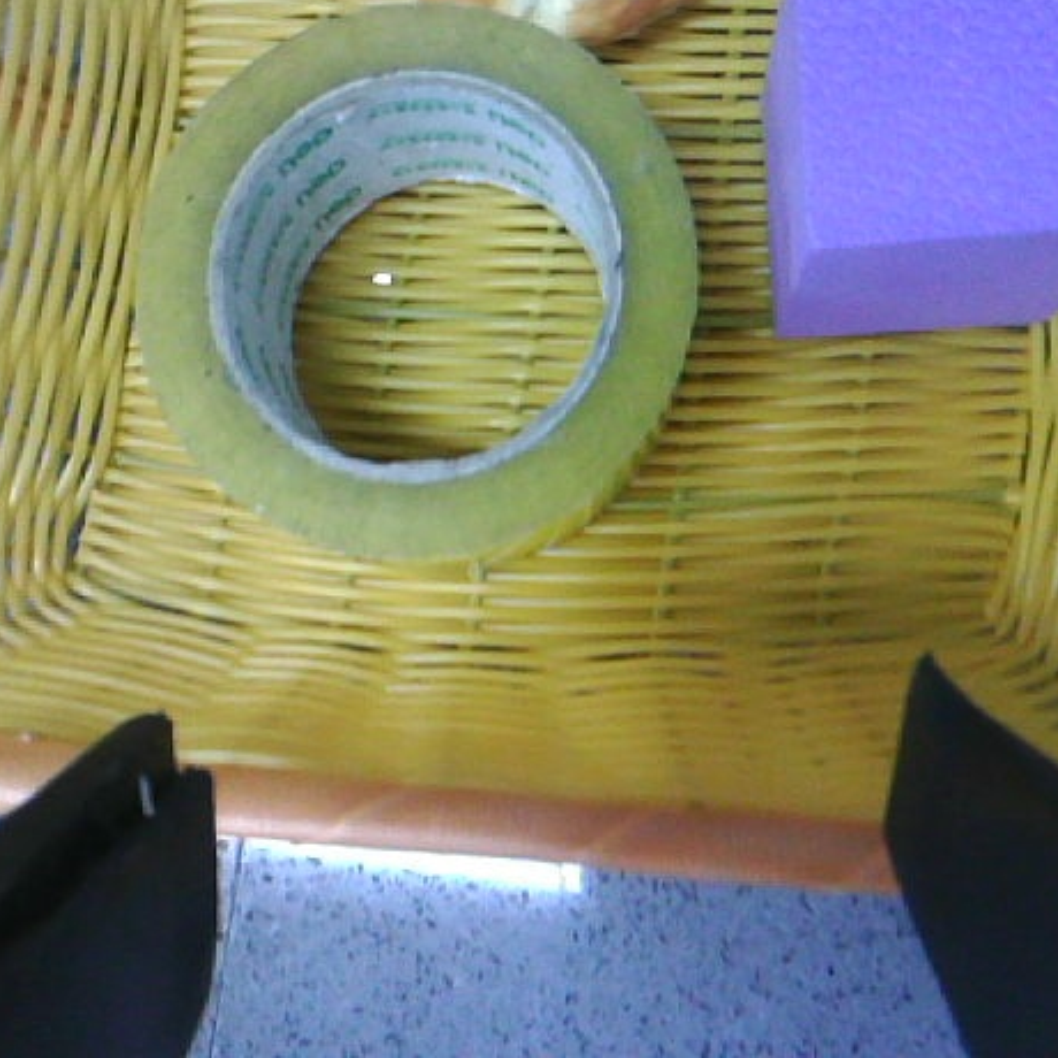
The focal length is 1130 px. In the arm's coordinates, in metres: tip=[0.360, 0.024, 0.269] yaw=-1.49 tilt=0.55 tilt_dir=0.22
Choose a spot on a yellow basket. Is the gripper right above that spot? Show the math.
Yellow basket: at (663, 691)
Spot straight below the gripper: (593, 747)
Gap right in the picture ~ 0.014 m
Gap up in the picture ~ 0.010 m
Picture right, in the arm's axes = (cos(yaw), sin(yaw)) = (cos(-1.49), sin(-1.49)) = (0.081, -0.997)
Picture up, in the arm's axes = (-sin(yaw), cos(yaw)) = (0.997, 0.081)
Move = gap right * picture right + gap up * picture up = 0.014 * (0.081, -0.997) + 0.010 * (0.997, 0.081) = (0.011, -0.013) m
Target = tip + move = (0.360, 0.024) + (0.011, -0.013) = (0.371, 0.011) m
Length of the move = sqrt(0.011**2 + (-0.013)**2) = 0.017 m
Lined up (within 0.02 m)? 0.017 < 0.02, so yes
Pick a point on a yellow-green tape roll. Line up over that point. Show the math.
Yellow-green tape roll: at (382, 102)
Spot straight below the gripper: (593, 747)
Gap right in the picture ~ -0.038 m
Gap up in the picture ~ 0.128 m
Picture right, in the arm's axes = (cos(yaw), sin(yaw)) = (cos(-1.49), sin(-1.49)) = (0.081, -0.997)
Picture up, in the arm's axes = (-sin(yaw), cos(yaw)) = (0.997, 0.081)
Move = gap right * picture right + gap up * picture up = -0.038 * (0.081, -0.997) + 0.128 * (0.997, 0.081) = (0.125, 0.048) m
Target = tip + move = (0.360, 0.024) + (0.125, 0.048) = (0.485, 0.072) m
Length of the move = sqrt(0.125**2 + 0.048**2) = 0.134 m
Lined up already (within 0.02 m)? 0.134 >= 0.02, so no
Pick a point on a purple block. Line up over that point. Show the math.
Purple block: at (960, 132)
Spot straight below the gripper: (593, 747)
Gap right in the picture ~ 0.070 m
Gap up in the picture ~ 0.108 m
Picture right, in the arm's axes = (cos(yaw), sin(yaw)) = (cos(-1.49), sin(-1.49)) = (0.081, -0.997)
Picture up, in the arm's axes = (-sin(yaw), cos(yaw)) = (0.997, 0.081)
Move = gap right * picture right + gap up * picture up = 0.070 * (0.081, -0.997) + 0.108 * (0.997, 0.081) = (0.113, -0.061) m
Target = tip + move = (0.360, 0.024) + (0.113, -0.061) = (0.473, -0.037) m
Length of the move = sqrt(0.113**2 + (-0.061)**2) = 0.128 m
Lined up already (within 0.02 m)? 0.128 >= 0.02, so no
